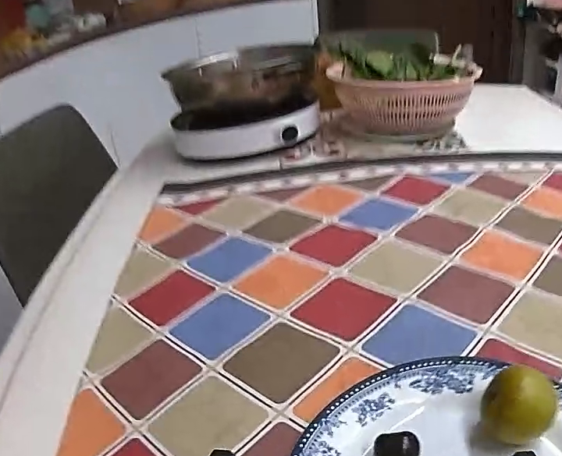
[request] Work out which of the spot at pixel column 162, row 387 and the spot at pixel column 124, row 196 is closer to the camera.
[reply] spot at pixel column 162, row 387
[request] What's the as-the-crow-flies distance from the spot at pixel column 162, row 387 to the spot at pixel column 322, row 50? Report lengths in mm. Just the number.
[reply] 637
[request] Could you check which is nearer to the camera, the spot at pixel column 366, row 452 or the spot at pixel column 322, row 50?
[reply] spot at pixel column 366, row 452
